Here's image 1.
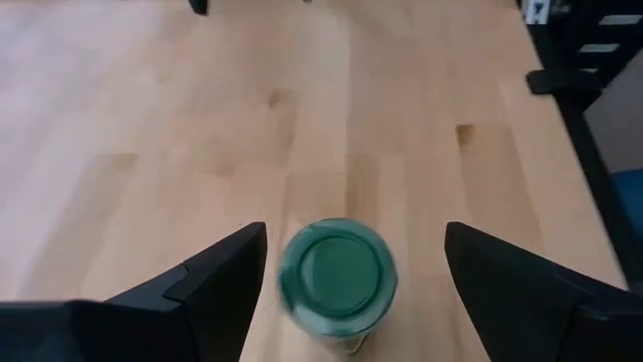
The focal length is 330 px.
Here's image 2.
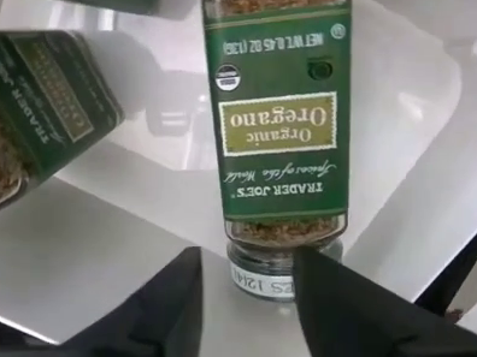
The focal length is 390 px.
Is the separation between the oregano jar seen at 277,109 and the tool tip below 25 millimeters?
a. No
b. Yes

a. No

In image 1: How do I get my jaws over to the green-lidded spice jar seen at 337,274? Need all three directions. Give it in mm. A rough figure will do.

5 millimeters to the left, 17 millimeters down, 5 millimeters forward

